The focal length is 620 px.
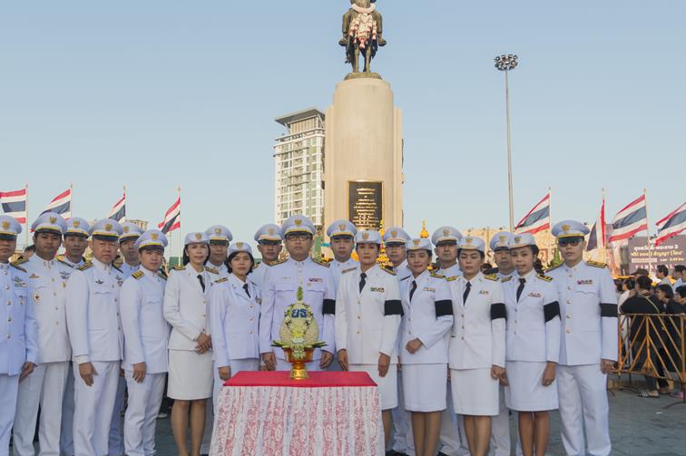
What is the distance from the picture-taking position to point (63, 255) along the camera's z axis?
582 centimetres

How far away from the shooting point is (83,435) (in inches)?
207

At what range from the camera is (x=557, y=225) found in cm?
591

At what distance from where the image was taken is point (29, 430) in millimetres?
5218

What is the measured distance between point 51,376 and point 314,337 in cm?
267

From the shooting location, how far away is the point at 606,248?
67.7ft

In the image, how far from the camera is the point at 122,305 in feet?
18.3

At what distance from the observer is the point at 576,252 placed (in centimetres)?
582

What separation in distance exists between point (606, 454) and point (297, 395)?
3.13 m

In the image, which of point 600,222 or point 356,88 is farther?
point 600,222

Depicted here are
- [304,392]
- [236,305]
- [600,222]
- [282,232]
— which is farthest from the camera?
[600,222]

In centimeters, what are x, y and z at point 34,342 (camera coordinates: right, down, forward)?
(-264, 98, 516)

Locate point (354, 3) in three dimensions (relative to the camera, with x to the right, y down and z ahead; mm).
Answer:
(314, -6521, 18011)

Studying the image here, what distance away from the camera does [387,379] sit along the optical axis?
541 centimetres

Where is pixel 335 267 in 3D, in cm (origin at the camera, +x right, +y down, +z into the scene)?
(-9, 42, 660)

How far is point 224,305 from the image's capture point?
5429mm

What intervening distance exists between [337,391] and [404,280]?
2.53 metres

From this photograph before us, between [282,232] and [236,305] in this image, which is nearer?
[236,305]

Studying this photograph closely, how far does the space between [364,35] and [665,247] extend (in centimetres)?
1098

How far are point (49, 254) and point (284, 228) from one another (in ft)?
7.44

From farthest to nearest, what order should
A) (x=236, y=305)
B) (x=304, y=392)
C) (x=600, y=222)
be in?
(x=600, y=222)
(x=236, y=305)
(x=304, y=392)

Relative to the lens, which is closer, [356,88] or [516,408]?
[516,408]

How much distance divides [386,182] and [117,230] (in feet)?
37.7
